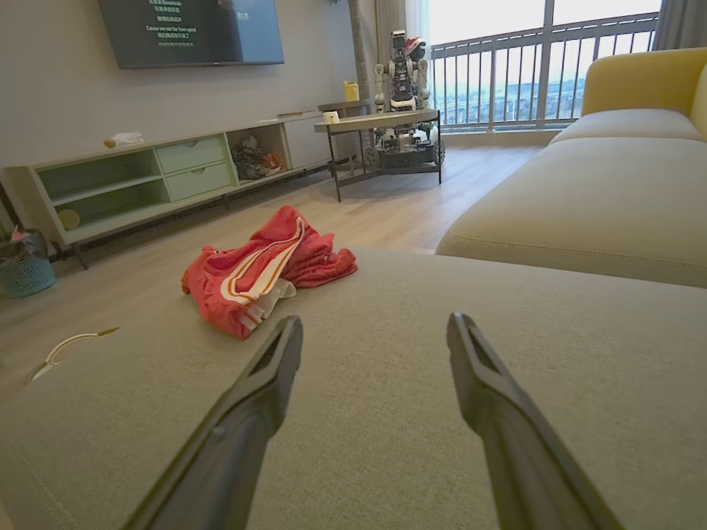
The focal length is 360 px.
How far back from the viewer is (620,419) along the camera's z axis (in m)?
0.217

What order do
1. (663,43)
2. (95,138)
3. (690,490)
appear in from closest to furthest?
1. (690,490)
2. (95,138)
3. (663,43)

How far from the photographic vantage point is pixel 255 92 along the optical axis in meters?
2.964

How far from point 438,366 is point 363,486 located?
0.114m

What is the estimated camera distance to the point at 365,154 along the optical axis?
3.148 metres

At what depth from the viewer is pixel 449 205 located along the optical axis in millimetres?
2096

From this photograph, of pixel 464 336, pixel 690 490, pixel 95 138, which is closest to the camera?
pixel 464 336

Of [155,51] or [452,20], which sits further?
[452,20]

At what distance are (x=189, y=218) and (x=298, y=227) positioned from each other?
234.1 centimetres

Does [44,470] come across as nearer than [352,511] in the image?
No

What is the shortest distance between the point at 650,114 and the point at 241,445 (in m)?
2.553

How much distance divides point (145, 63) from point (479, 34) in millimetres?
3118

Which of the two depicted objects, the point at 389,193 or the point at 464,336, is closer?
the point at 464,336

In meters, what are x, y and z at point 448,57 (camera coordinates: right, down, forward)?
(1.022, -2.213, 4.006)

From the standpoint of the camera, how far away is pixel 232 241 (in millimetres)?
1962

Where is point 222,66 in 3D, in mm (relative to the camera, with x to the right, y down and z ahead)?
(-929, -1403, 2711)

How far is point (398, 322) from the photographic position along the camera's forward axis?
1.174 feet

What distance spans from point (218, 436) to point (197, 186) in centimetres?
243.2

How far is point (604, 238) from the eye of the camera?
569 mm

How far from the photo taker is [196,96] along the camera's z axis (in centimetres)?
261.5

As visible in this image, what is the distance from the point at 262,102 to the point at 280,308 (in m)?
2.984

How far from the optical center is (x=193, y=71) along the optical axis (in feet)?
8.446

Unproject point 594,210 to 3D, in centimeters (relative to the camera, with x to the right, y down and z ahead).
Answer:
(43.2, -9.9, 63.8)
